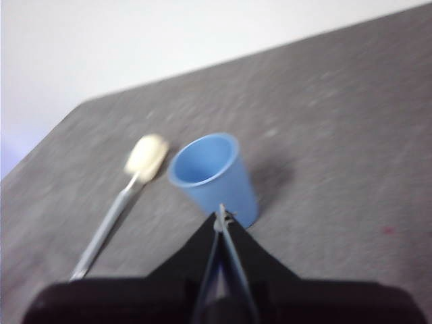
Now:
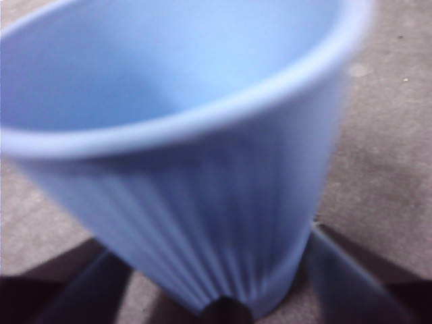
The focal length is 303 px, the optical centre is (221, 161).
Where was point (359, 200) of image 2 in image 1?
[273, 185]
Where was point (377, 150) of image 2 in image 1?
[279, 166]
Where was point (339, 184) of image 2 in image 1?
[267, 182]
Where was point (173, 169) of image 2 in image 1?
[211, 185]
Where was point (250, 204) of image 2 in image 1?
[227, 189]
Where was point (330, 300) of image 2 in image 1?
on the gripper
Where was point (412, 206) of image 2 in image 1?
[290, 182]
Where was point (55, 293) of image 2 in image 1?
on the gripper
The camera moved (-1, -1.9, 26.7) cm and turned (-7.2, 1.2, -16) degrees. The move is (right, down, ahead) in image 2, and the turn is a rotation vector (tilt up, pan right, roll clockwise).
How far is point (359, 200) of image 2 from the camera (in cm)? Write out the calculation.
Match in image 1: (273, 185)
Lens distortion: small
With the camera's turn undone = (273, 185) rotated by (7.2, -1.2, 16) degrees = (263, 160)
Parallax in x = 263 - 359 = -96 px
Pixels from centre = 263 - 221 = 42 px
Depth = (focal length · move right - pixels from centre · move ahead) / parallax = (303 · (-1) - 42 · 26.7) / (-96) = (-303 - 1121.4) / (-96) = -1424.4 / (-96) = 14.8 cm
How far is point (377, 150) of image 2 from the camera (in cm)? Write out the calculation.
Match in image 1: (279, 166)
Lens distortion: small
With the camera's turn undone = (279, 166) rotated by (7.2, -1.2, 16) degrees = (274, 143)
Parallax in x = 274 - 377 = -103 px
Pixels from centre = 274 - 221 = 53 px
Depth = (focal length · move right - pixels from centre · move ahead) / parallax = (303 · (-1) - 53 · 26.7) / (-103) = (-303 - 1415.1) / (-103) = -1718.1 / (-103) = 16.7 cm
